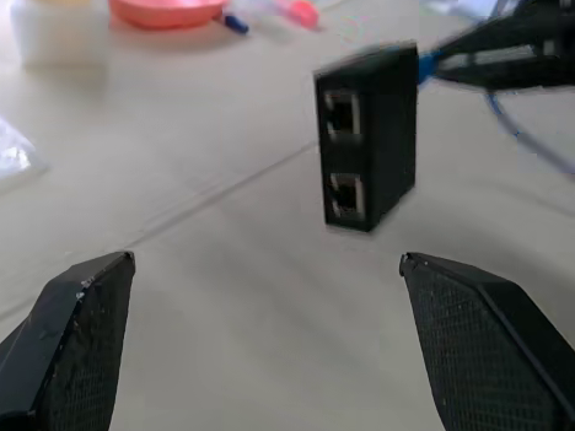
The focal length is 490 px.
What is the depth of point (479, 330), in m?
0.072
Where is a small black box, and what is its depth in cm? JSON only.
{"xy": [365, 93], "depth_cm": 13.2}
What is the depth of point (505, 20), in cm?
19.1
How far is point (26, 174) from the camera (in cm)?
30.3
